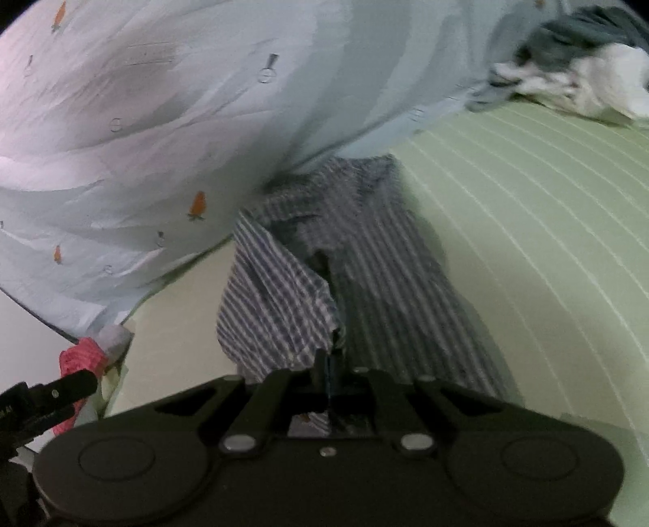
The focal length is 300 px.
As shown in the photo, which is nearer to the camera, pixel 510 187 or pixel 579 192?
pixel 579 192

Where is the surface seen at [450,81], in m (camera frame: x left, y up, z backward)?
(-0.224, 0.381, -0.444)

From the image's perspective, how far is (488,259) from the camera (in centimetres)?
25.8

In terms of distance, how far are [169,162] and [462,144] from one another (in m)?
0.487

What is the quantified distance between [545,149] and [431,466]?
16.71 inches

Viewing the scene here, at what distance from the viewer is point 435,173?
380 mm

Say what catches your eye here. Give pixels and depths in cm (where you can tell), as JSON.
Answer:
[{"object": "pale green gridded mat", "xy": [527, 243], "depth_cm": 24.3}, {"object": "checked shirt", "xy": [365, 276]}]

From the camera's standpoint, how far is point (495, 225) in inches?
10.87

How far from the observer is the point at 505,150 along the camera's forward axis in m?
0.338

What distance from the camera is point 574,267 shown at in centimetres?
20.1

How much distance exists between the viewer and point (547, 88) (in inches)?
12.24

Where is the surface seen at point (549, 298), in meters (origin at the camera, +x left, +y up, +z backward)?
(-0.180, -0.013, -0.202)

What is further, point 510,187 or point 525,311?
point 510,187

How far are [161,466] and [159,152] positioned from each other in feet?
1.780

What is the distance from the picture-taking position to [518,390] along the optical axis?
0.177 metres

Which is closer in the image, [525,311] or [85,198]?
[525,311]

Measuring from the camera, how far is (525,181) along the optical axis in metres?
0.287

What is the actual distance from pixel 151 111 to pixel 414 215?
0.461 meters
